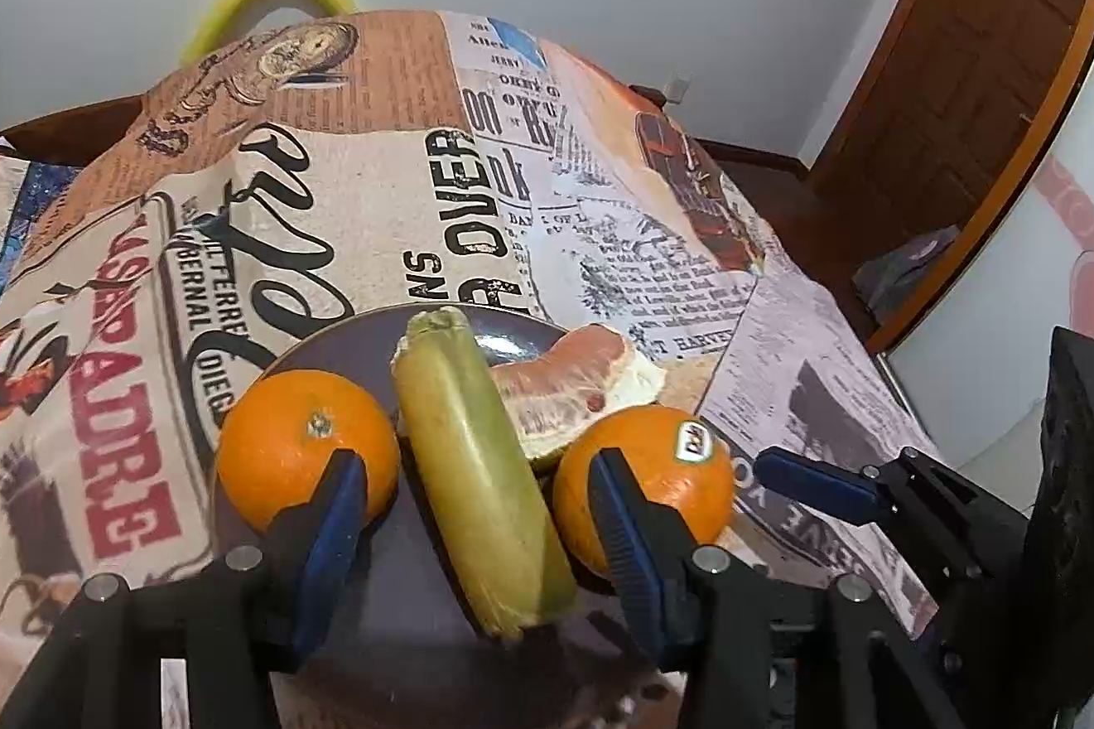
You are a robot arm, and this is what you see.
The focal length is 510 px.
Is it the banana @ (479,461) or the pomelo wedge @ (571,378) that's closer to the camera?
the banana
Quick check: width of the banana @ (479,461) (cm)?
3.4cm
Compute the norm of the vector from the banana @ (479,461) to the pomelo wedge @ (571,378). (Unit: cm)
7.5cm
